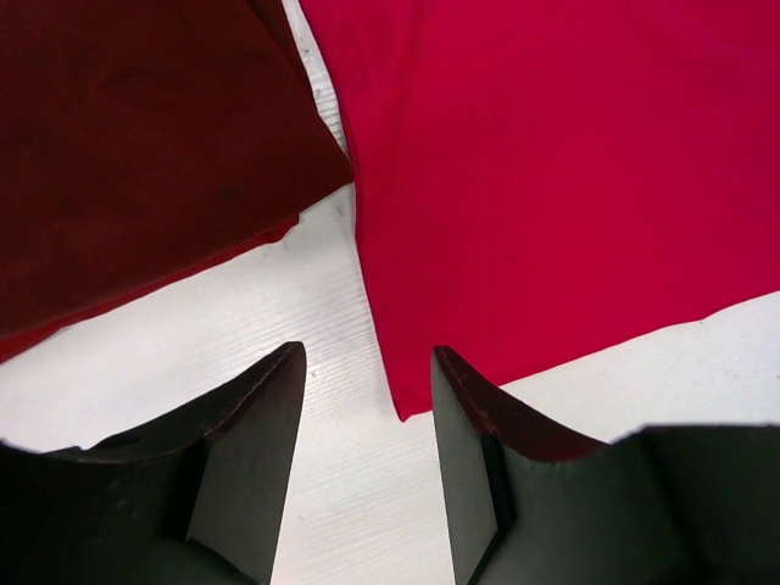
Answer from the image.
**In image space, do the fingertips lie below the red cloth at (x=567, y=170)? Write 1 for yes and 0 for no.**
1

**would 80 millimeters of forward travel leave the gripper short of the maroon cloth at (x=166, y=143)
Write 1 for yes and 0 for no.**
1

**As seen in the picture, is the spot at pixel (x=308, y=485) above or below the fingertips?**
below

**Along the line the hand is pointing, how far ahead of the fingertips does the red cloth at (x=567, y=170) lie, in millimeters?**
around 158 millimeters

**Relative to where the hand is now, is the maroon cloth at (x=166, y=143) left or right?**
left

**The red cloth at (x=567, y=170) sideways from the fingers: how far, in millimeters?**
right: 113 millimeters

